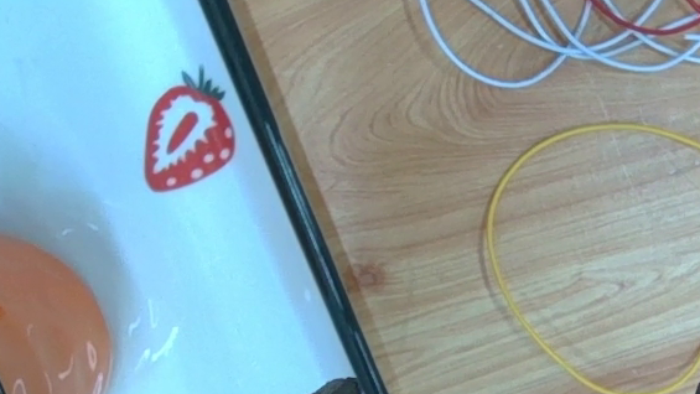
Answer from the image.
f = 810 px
the spot at (221, 68) observed depth: 0.30 m
the spot at (336, 41) z-depth: 0.30 m
the spot at (119, 79) → the spot at (221, 68) length: 0.03 m
the spot at (490, 368) camera range: 0.31 m
depth at the spot at (369, 270): 0.31 m
